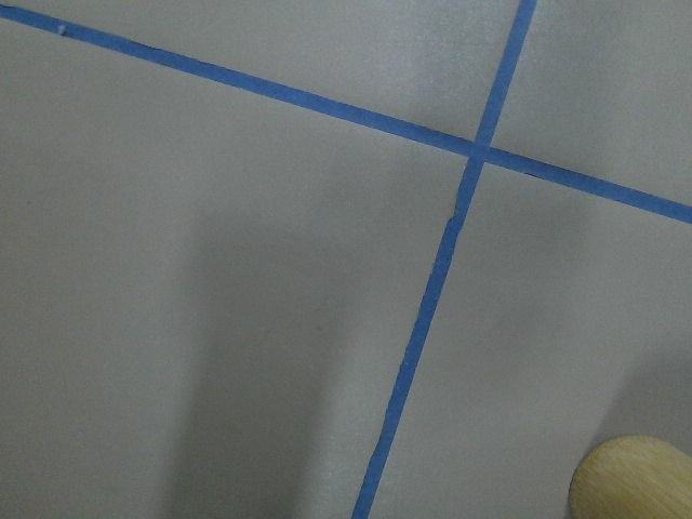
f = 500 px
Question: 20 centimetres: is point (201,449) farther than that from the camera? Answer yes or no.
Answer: Yes.

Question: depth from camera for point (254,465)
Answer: Estimated at 32.8 centimetres.

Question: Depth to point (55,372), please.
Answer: That's 33.6 centimetres.

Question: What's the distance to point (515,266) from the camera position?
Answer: It's 31.8 centimetres away.

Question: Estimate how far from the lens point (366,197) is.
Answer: Approximately 32.3 centimetres.

